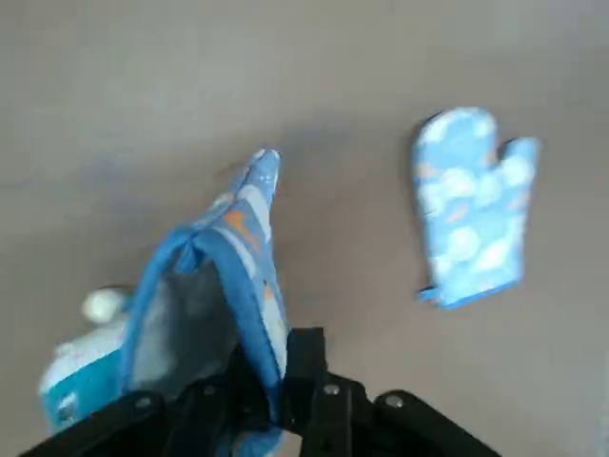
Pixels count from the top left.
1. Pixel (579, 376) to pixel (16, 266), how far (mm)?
about 867 mm
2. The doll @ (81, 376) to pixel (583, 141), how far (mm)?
about 646 mm
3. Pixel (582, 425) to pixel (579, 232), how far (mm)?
about 410 mm
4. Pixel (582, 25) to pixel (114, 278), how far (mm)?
about 640 mm
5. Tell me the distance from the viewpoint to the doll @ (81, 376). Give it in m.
about 0.264 m
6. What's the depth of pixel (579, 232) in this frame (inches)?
about 21.9 in
